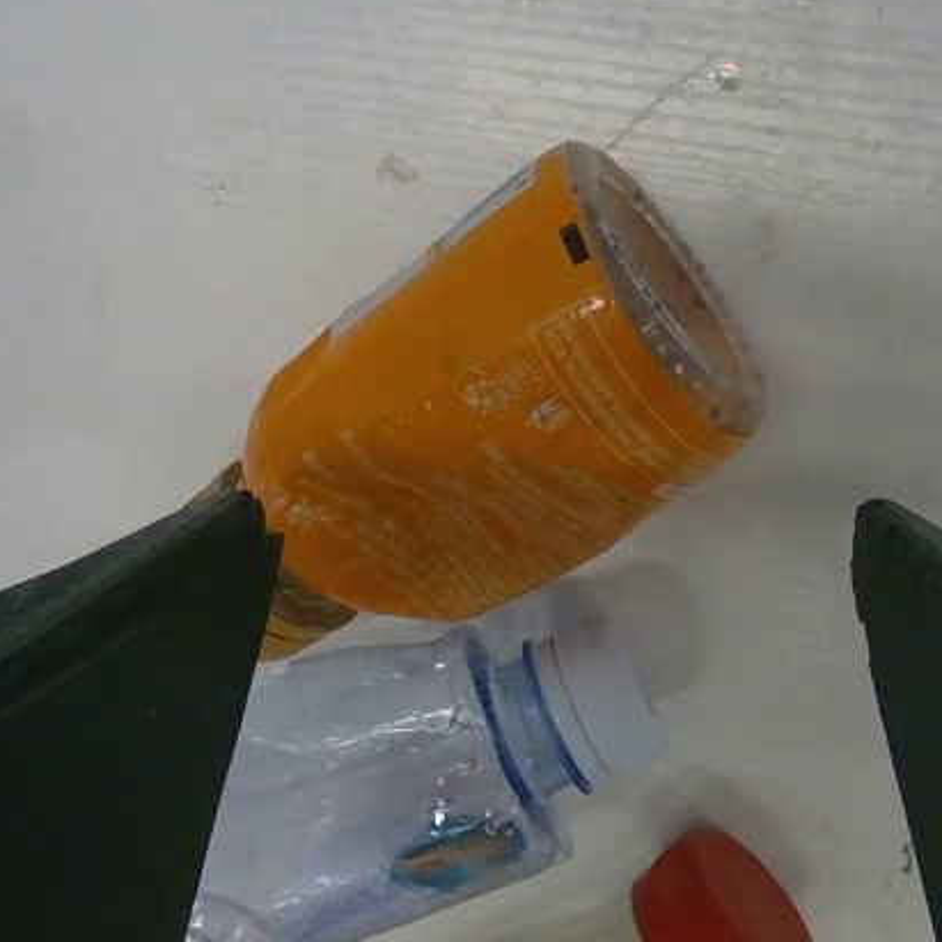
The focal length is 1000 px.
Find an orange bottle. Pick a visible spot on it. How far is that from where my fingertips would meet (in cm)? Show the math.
Where the fingertips would meet: pixel (556, 517), depth ≈ 14.9 cm
Orange bottle: pixel (532, 386), depth ≈ 15.3 cm
Ahead = object depth - fingertip depth = 15.3 - 14.9 = 0.4 cm
Right of the fingertips ≈ -0.4 cm
Down from the fingertips ≈ -2.0 cm
Distance = √(ahead² + right² + down²) = √(0.4² + (-0.4)² + (-2.0)²) = 2.1 cm
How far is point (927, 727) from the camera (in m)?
0.12
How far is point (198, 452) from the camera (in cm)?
23.0
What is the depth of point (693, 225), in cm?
20.5
